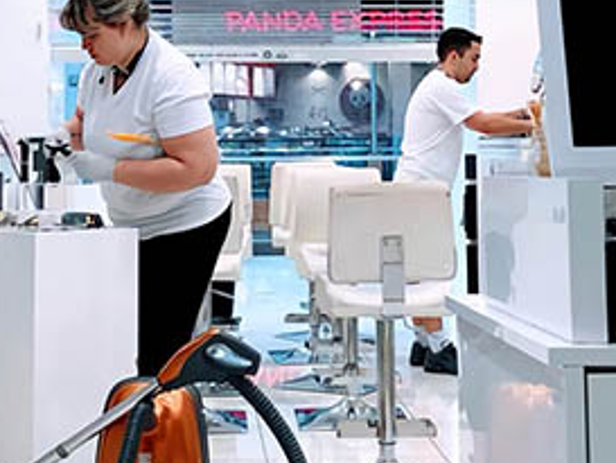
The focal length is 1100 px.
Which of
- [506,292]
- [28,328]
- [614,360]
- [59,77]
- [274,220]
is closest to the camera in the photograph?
[614,360]

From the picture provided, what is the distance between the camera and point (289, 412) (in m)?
4.53

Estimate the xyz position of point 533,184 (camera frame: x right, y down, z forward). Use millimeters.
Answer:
(338, -71, 1663)

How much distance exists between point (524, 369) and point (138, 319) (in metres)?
1.64

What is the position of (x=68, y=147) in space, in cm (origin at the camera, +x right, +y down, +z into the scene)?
(-67, -23, 303)

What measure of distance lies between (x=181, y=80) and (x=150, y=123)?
0.46 feet

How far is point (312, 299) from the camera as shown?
5586mm

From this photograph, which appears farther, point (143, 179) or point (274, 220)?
point (274, 220)

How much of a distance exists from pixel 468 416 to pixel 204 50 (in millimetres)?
6975

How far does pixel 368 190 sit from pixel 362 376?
1.83m

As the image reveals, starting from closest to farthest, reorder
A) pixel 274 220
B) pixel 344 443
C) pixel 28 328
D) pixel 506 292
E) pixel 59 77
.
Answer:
1. pixel 506 292
2. pixel 28 328
3. pixel 344 443
4. pixel 274 220
5. pixel 59 77

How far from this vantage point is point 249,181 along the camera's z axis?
5.66 meters

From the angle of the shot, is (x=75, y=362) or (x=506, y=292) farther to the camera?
(x=75, y=362)

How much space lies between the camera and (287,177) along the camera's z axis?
542 cm

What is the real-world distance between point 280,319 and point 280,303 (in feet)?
2.48

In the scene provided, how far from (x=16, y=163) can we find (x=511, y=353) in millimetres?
1831

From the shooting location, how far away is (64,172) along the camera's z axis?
123 inches

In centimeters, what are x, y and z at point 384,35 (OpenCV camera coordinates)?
(61, -156, 878)

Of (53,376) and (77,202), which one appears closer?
(53,376)

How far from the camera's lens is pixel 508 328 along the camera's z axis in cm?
169

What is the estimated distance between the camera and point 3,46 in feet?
25.7

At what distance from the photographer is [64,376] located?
2.83 meters

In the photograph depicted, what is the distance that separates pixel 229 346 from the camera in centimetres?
240
